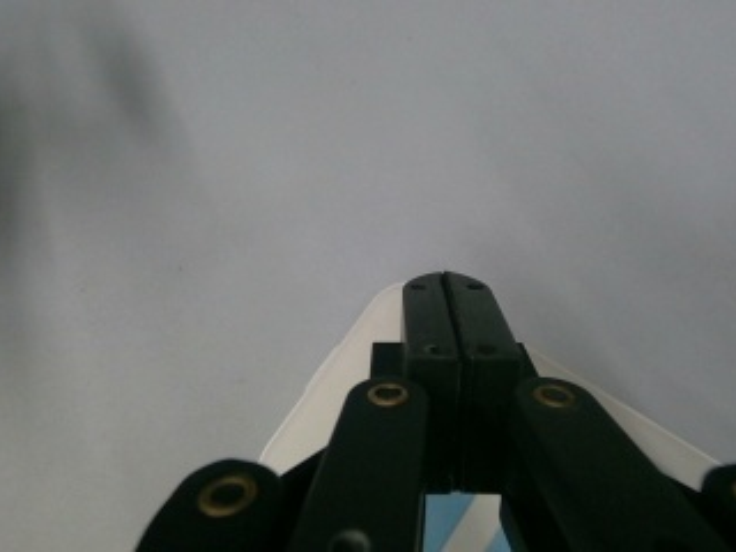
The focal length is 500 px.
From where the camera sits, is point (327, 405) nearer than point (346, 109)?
Yes

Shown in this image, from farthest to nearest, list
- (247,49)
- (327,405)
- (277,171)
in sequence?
1. (247,49)
2. (277,171)
3. (327,405)

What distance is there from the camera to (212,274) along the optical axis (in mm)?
181

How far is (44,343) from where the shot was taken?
0.19m

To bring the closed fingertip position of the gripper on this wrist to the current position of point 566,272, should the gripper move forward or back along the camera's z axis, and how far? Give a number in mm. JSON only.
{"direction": "forward", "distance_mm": 40}

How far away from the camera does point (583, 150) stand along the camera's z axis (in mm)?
165

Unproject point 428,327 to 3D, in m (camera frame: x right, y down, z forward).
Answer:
(0.011, 0.009, 0.086)

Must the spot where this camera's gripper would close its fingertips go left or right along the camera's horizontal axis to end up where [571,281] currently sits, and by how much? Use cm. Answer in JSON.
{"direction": "right", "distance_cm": 4.9}

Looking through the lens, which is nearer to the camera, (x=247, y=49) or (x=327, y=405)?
(x=327, y=405)

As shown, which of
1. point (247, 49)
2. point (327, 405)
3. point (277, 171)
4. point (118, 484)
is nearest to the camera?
point (327, 405)

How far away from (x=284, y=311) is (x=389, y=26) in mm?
126

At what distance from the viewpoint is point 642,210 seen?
15.3 cm

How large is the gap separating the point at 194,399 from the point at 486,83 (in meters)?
0.15

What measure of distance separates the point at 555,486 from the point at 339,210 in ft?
0.44

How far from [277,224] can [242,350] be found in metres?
0.05

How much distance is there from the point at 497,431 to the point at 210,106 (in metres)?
0.19

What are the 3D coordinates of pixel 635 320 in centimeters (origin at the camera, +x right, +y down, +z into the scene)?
(7.8, 1.3, 14.2)

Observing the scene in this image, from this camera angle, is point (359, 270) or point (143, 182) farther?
point (143, 182)

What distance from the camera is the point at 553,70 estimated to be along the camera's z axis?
0.18m

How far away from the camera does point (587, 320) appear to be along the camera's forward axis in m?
0.14

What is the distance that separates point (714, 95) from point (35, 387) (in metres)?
0.26

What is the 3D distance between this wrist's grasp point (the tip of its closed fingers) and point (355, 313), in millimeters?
55

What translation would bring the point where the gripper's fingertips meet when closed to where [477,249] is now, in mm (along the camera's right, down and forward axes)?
(22, -17, 49)

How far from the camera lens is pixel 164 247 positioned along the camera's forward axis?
0.625ft

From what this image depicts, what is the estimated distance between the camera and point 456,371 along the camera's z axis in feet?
0.25

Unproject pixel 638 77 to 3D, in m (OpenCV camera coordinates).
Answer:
(0.095, -0.070, 0.170)

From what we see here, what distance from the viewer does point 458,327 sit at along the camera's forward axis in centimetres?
8.6
